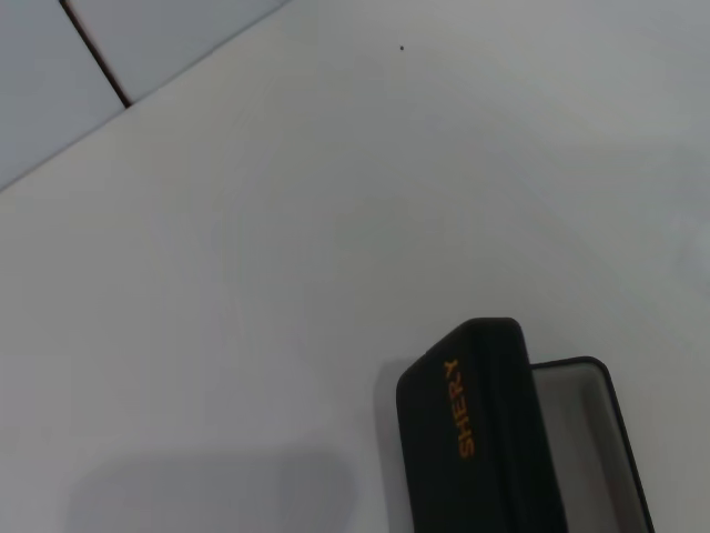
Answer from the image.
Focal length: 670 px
Q: Work out how far point (392, 514) is from the camera's viewpoint.
A: 0.252 m.
Q: At what distance from the camera does point (154, 422) appear?
A: 0.274 m.
Q: Point (585, 93) is how far from point (392, 514)?
A: 0.210 m.
Q: Where along the depth axis is point (585, 93), counting from the camera?
A: 0.322 m.
